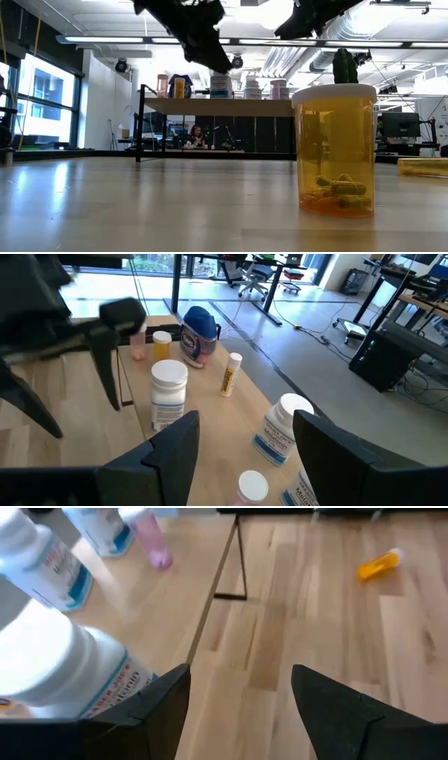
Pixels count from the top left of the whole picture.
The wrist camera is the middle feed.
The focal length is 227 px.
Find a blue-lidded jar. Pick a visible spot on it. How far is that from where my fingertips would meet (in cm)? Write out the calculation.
Where the fingertips would meet: pixel (250, 418), depth: about 10.9 cm
Blue-lidded jar: pixel (198, 334), depth: about 35.3 cm
Ahead = object depth - fingertip depth = 35.3 - 10.9 = 24.4 cm
Right of the fingertips: about -5.7 cm
Down from the fingertips: about -8.9 cm
Straight-line distance = sqrt(ahead^2 + right^2 + down^2) = sqrt(24.4^2 + (-5.7)^2 + (-8.9)^2) = 26.6 cm
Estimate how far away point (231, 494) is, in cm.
24.5
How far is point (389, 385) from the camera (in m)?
2.285
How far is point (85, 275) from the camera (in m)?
2.981
